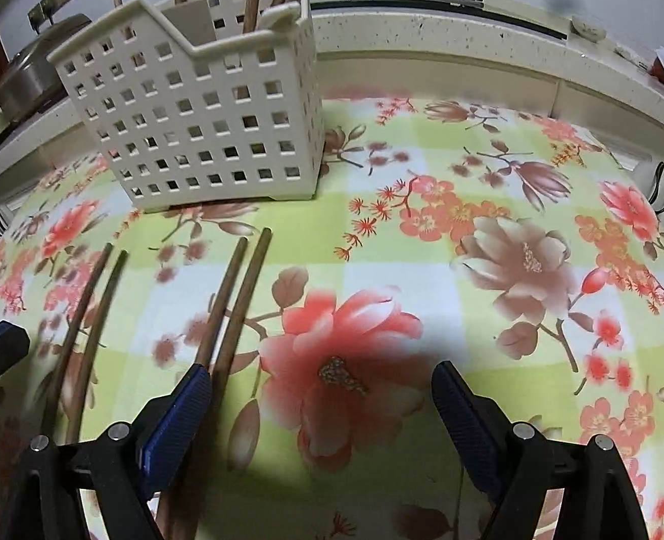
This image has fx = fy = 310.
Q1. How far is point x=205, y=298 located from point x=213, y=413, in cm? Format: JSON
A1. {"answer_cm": 6.3}

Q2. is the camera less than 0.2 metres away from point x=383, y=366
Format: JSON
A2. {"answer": true}

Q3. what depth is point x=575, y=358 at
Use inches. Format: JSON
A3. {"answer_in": 4.5}

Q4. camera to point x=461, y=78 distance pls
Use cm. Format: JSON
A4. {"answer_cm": 25.7}

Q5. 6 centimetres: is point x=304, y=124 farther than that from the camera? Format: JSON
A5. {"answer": true}

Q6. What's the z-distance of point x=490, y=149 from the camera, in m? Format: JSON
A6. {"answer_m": 0.222}

